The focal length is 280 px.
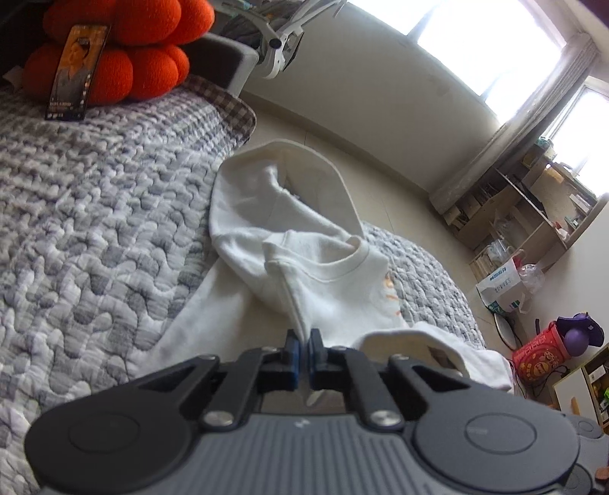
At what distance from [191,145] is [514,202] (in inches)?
98.27

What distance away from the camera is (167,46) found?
39.0 centimetres

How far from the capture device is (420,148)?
2068 mm

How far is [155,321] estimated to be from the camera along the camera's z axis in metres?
0.175

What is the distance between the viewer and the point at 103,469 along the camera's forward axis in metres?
0.036

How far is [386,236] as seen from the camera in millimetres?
451

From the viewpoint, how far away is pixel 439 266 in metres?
0.499

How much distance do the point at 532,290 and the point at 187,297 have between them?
6.381 feet

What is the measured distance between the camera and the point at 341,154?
202.4 cm

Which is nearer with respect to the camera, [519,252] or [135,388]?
[135,388]

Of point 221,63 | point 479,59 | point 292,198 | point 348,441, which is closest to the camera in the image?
point 348,441

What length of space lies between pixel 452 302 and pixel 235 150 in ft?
1.743

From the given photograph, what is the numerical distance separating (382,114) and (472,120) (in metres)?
0.801

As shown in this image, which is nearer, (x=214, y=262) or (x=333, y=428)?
(x=333, y=428)

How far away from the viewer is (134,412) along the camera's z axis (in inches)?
2.19

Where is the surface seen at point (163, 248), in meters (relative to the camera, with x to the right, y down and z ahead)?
(-0.114, -0.017, 0.215)

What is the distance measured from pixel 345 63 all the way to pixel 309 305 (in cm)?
216.3

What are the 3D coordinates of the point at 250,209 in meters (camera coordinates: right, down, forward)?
(-0.053, -0.061, 0.287)

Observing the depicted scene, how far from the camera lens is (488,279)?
1.617 metres

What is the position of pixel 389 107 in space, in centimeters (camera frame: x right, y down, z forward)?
(67.9, -125.0, 187.2)

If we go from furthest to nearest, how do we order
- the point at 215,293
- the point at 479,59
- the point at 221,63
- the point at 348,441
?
the point at 479,59 → the point at 221,63 → the point at 215,293 → the point at 348,441

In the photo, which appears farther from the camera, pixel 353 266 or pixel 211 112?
pixel 211 112

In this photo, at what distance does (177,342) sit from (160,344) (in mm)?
12
